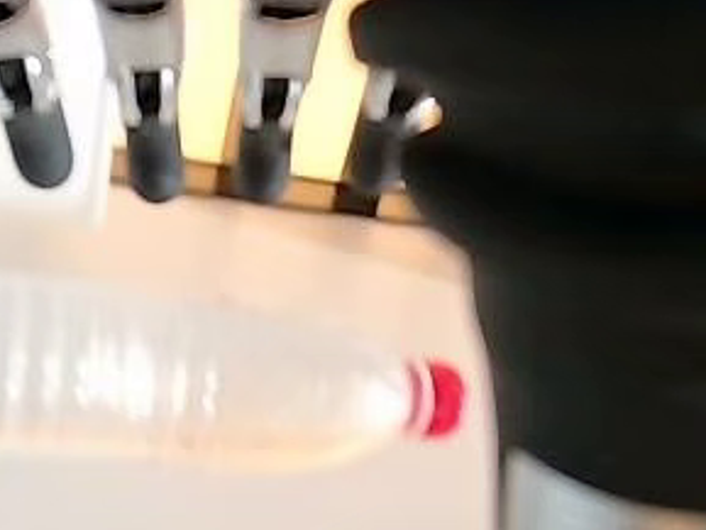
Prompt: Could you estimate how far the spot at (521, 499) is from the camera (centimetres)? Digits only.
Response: 7.7

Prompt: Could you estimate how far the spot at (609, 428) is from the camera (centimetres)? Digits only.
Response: 6.9

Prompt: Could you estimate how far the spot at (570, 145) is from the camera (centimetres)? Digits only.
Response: 6.2

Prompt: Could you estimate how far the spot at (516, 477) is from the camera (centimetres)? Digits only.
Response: 7.8

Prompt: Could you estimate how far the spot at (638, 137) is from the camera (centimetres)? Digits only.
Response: 5.9

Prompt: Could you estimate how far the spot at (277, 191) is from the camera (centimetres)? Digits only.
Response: 19.2

